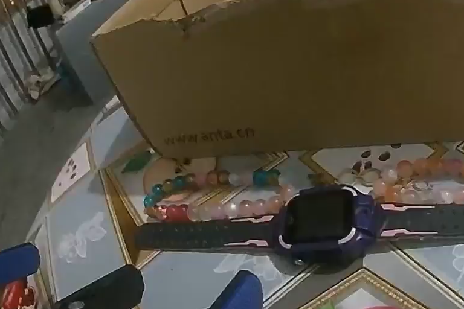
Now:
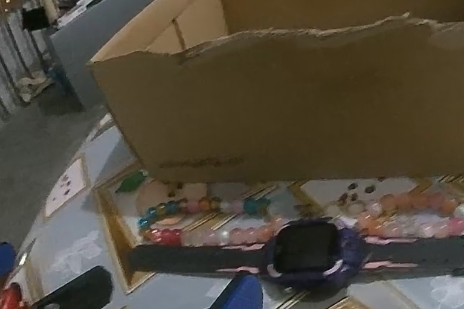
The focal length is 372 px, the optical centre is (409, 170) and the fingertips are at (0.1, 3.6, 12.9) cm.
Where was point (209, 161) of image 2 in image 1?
[216, 134]
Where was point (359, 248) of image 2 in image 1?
[374, 215]
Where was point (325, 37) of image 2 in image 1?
out of view
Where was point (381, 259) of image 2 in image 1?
[398, 226]
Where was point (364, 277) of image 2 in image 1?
[381, 246]
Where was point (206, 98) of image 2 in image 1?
[212, 64]
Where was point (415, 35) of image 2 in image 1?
out of view
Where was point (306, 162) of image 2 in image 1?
[318, 131]
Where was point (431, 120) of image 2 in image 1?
[448, 80]
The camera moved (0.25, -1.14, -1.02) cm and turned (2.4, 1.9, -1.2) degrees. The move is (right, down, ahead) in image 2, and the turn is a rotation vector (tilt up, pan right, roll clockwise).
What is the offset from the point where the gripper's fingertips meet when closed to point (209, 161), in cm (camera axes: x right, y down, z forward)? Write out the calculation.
Match in image 1: (216, 134)
Lens distortion: too large to triangulate
Estimated depth ≈ 23.0 cm
Right of the camera ≈ -13.8 cm
Down from the camera ≈ -0.6 cm
From the fingertips = (right, down, depth) − fingertips = (-13.8, -0.6, 23.0) − (0.1, 3.6, 12.9) = (-13.9, -4.2, 10.1) cm
Would the fingertips close on that exact spot? no
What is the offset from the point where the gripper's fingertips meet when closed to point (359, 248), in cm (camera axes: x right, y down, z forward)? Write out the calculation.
Match in image 1: (374, 215)
Lens distortion: small
Without the rotation = (374, 215) rotated by (-2.4, -1.9, 1.2) degrees = (360, 230)
Parallax in y = 230 − 248 = -18 px
Pixels from centre = 230 − 170 = 60 px
Depth = (focal length × move down − pixels from centre × move ahead) / parallax = (372 × (-1.14) − 60 × (-1.02)) / (-18) = (-424.08 − (-61.2)) / (-18) = -362.88 / (-18) = 20.2 cm
Right of the camera = (x − centre x) × depth / focal length = (359 − 409) × 20.2 / 372 = -2.7 cm
Down from the camera = (y − centre y) × depth / focal length = (248 − 170) × 20.2 / 372 = 4.2 cm
From the fingertips = (right, down, depth) − fingertips = (-2.7, 4.2, 20.2) − (0.1, 3.6, 12.9) = (-2.8, 0.6, 7.3) cm
Would the fingertips close on that exact spot? no
